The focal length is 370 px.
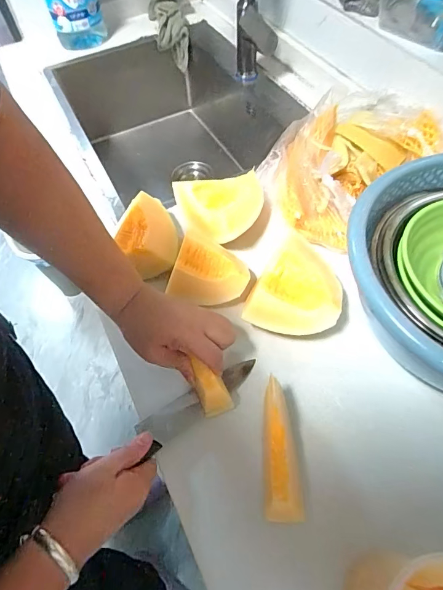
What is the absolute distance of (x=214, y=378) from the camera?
1.315 feet

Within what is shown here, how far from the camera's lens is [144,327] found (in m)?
0.395

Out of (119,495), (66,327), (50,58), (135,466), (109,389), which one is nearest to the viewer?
(119,495)

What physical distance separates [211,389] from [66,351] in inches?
45.09

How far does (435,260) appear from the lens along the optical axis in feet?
1.549

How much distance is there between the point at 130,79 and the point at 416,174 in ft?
3.039

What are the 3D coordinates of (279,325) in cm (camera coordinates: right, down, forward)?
(7.1, 3.7, 45.1)

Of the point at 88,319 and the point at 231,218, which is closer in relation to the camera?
the point at 231,218

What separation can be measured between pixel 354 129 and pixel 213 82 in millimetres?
582

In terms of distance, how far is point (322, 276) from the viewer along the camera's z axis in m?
0.465

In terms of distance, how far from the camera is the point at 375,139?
61.2 cm

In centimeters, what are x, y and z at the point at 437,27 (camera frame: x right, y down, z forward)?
(32.4, -40.1, 55.1)

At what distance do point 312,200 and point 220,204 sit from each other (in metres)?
0.140

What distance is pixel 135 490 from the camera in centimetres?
35.2

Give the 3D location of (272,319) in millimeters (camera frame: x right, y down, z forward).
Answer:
(63, 31, 452)

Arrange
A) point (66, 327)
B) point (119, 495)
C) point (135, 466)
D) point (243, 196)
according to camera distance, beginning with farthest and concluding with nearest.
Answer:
point (66, 327) → point (243, 196) → point (135, 466) → point (119, 495)

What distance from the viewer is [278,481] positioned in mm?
345

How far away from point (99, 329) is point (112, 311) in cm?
111.6

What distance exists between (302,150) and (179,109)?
682 mm

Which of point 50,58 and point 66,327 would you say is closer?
point 50,58

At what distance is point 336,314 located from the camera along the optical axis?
0.444 metres

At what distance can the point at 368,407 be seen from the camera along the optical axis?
0.418m

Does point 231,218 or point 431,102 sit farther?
point 431,102
